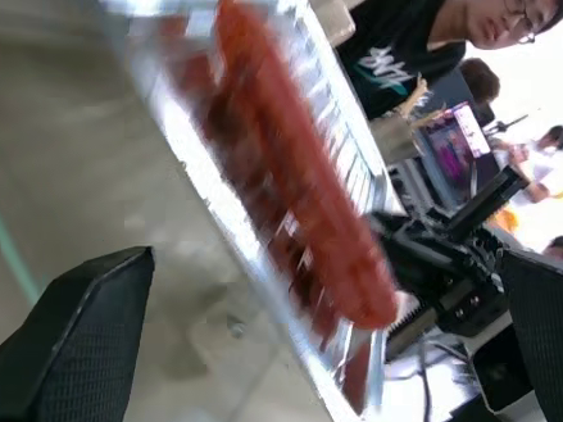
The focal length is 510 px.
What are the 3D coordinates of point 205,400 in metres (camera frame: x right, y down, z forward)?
(-0.031, 0.079, 0.207)

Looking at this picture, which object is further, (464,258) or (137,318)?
(464,258)

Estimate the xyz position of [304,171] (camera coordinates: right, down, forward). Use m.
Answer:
(0.007, -0.012, 0.150)

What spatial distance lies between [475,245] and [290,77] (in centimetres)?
14.3

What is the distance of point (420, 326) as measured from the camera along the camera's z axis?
0.254m

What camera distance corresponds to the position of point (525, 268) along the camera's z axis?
0.305 feet

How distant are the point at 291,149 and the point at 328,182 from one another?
0.015m

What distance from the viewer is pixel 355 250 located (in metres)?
0.151

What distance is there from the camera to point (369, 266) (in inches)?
5.98

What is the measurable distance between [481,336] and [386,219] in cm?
7.5

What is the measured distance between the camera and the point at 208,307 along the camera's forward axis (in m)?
0.228

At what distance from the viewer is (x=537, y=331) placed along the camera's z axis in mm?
87

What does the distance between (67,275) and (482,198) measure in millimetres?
236

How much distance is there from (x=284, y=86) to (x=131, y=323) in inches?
3.48

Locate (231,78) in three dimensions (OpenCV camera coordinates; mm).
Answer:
(-15, -40, 154)

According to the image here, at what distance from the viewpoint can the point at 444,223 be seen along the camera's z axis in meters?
0.254

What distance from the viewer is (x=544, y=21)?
994mm

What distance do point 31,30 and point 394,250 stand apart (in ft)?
0.587

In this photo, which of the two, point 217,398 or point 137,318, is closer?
point 137,318

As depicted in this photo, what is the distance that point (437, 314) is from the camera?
25.0 centimetres
